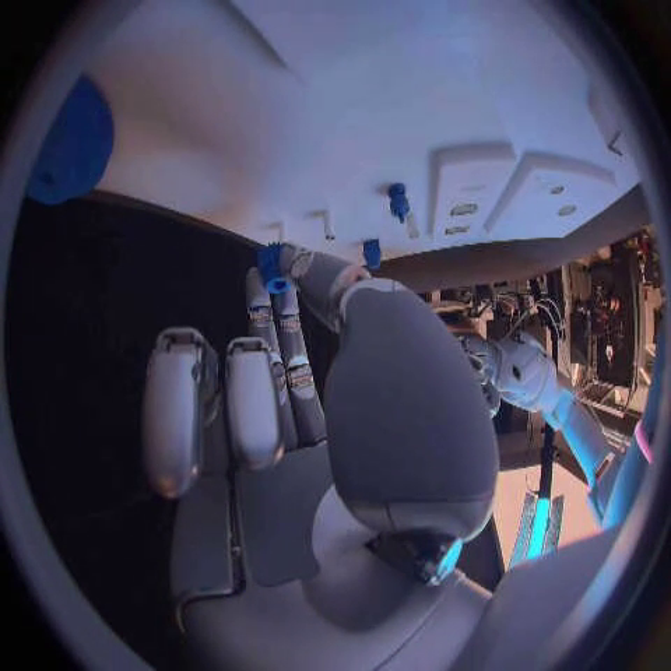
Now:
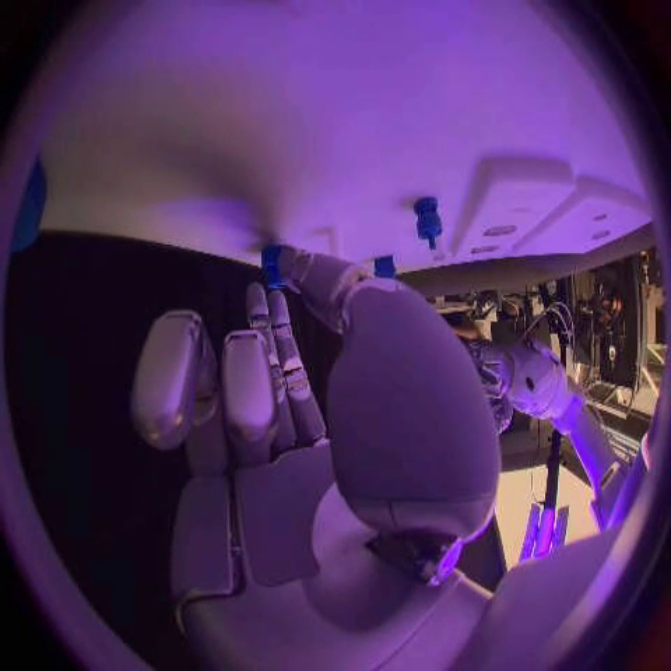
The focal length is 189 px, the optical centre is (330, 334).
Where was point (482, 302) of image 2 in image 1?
[478, 301]
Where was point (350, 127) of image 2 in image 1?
[330, 134]
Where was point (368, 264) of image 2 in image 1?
[358, 249]
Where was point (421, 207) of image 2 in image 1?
[393, 192]
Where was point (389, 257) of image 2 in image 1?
[375, 241]
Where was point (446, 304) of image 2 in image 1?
[442, 302]
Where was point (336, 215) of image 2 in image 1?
[325, 200]
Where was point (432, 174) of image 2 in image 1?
[395, 163]
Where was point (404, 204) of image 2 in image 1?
[380, 190]
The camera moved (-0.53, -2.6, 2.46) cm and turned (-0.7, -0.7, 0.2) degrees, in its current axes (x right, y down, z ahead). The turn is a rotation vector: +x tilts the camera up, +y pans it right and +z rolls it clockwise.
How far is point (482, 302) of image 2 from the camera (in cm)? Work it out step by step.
Same point in image 1: (478, 301)
Lens distortion: too large to triangulate
Depth ≈ 110.3 cm
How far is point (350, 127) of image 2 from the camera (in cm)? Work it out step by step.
Same point in image 1: (330, 134)
Lens distortion: too large to triangulate
Depth ≈ 4.4 cm
